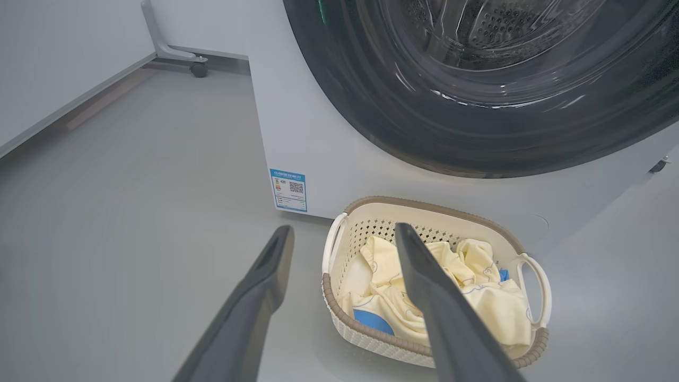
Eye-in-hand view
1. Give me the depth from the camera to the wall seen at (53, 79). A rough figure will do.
approximately 0.62 meters
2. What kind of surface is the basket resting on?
A smooth grey floor
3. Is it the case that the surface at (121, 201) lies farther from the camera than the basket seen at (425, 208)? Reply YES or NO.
YES
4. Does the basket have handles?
Yes, the basket has handles.
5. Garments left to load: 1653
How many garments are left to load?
There are 1653 garments left to load.
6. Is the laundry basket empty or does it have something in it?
The basket has pale yellow cloth in it.
